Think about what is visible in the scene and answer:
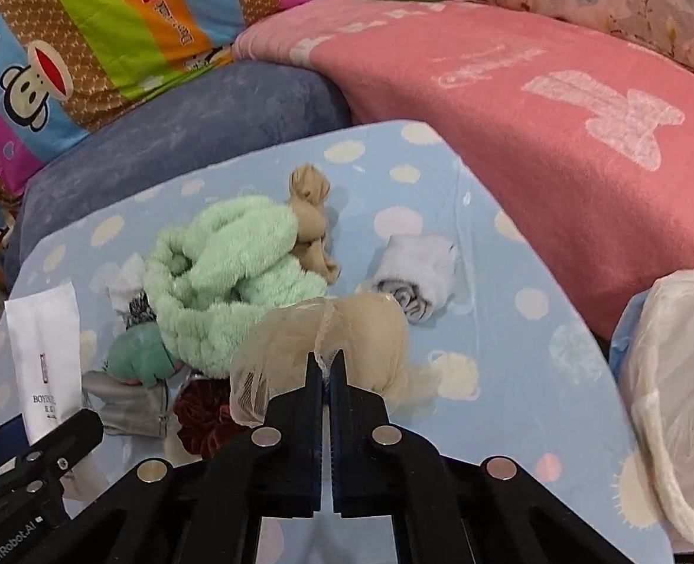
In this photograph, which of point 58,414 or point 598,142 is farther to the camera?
point 598,142

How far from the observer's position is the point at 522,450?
197 millimetres

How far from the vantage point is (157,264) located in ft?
0.833

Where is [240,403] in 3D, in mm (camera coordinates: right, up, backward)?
(-44, -51, -142)

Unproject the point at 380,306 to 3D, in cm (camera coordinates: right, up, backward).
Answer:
(1.4, -1.1, -15.7)

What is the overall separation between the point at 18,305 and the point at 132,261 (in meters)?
0.176

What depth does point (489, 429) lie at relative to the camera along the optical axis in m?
0.210

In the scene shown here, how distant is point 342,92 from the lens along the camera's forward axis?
655mm

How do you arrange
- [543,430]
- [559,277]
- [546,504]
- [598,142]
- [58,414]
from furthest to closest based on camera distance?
[559,277]
[598,142]
[543,430]
[58,414]
[546,504]

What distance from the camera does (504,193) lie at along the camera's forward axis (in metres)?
0.439

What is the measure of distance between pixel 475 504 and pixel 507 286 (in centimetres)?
23.5

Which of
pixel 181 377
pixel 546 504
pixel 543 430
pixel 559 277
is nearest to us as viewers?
pixel 546 504

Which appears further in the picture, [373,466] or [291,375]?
[291,375]

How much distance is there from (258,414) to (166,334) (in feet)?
0.382

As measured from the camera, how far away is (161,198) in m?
0.437

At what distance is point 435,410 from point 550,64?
0.572m

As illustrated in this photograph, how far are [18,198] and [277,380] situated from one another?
1009mm

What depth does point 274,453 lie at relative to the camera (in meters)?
0.076

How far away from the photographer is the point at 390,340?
5.97 inches

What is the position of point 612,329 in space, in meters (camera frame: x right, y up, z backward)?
(0.334, -0.061, -0.369)

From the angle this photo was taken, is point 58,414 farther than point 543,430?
No

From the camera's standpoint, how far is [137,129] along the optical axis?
677 millimetres

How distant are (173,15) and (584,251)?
0.987 m
